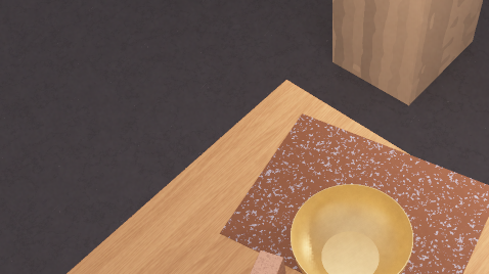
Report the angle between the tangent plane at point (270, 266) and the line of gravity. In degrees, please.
~90°
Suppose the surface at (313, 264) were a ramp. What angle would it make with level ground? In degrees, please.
~38°
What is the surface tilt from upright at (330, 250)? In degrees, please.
~90°
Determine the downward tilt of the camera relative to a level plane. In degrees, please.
~51°
